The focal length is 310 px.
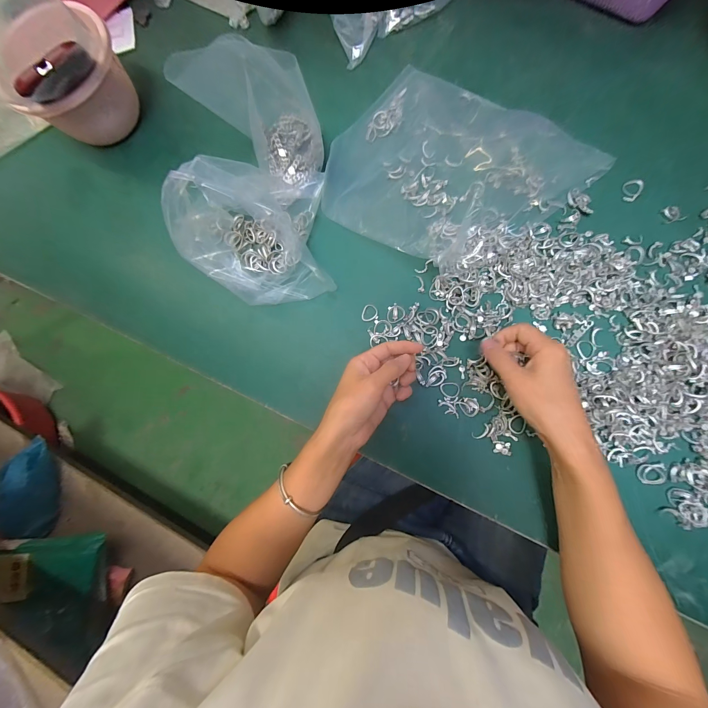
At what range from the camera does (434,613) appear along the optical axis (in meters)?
0.206

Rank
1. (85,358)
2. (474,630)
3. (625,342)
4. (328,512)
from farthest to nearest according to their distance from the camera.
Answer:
(85,358), (328,512), (625,342), (474,630)

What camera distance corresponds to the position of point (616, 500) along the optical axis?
0.250 meters

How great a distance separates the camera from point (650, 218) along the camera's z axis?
14.07 inches

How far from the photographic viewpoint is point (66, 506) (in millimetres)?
902

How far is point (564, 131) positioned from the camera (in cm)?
38.0

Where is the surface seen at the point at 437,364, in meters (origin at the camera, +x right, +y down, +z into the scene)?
(0.096, 0.012, 0.357)

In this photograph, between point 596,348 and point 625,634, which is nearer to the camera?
point 625,634

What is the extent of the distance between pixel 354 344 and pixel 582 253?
283mm

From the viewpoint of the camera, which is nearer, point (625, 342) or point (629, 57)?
point (625, 342)

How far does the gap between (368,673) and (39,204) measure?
0.646 metres

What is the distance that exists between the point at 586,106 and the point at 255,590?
672mm

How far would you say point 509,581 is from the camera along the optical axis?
0.419 metres

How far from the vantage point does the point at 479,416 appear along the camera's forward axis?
34.6cm

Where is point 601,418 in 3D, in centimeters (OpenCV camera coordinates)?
(26.2, 6.9, 32.6)

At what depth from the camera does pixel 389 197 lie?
1.279ft

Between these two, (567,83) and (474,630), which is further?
(567,83)

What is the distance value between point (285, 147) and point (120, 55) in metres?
0.322

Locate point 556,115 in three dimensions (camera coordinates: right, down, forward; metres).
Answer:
(0.253, -0.298, 0.385)

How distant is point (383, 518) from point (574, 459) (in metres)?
0.260

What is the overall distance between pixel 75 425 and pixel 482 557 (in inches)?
55.28

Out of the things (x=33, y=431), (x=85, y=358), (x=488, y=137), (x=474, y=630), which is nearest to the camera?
(x=474, y=630)

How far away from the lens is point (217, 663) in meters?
0.178
